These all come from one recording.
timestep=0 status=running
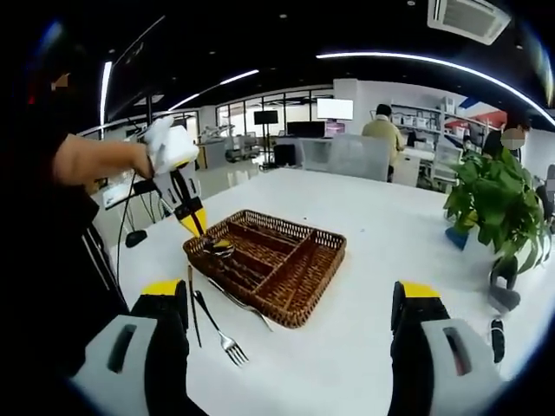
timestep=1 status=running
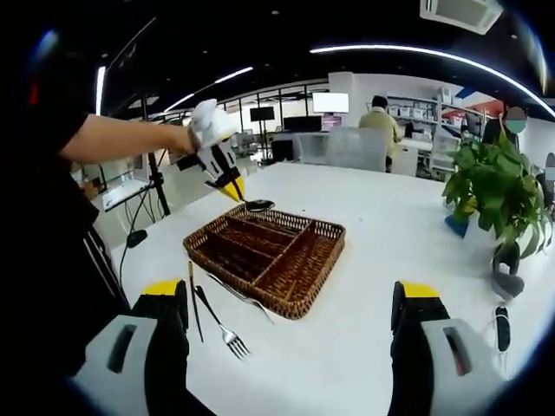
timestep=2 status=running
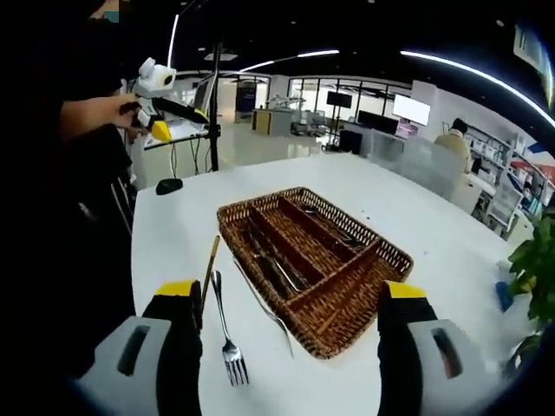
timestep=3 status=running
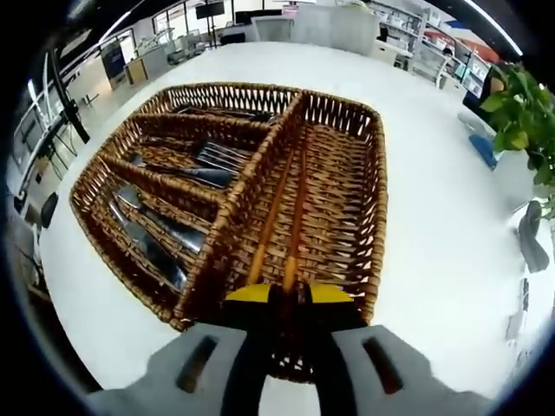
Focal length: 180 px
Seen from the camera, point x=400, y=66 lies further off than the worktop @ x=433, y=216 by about 158.6 cm.
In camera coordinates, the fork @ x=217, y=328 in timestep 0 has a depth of 25.7 cm.
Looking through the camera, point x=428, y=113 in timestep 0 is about 327.5 cm away.
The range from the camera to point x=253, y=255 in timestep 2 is 33.5 cm.
